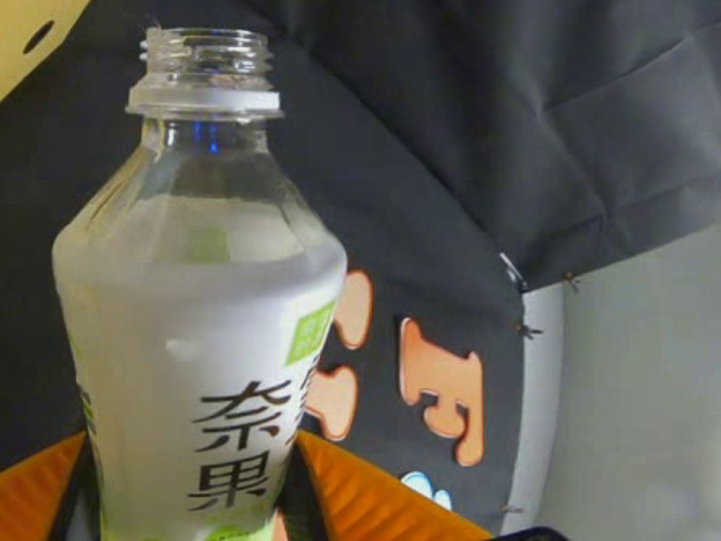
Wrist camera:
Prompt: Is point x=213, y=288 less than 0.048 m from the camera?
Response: No.

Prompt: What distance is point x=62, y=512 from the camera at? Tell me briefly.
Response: Point x=62, y=512 is at a depth of 0.081 m.

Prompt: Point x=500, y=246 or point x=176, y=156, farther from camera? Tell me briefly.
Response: Comparing how far point x=500, y=246 and point x=176, y=156 are from the camera, the farther is point x=500, y=246.

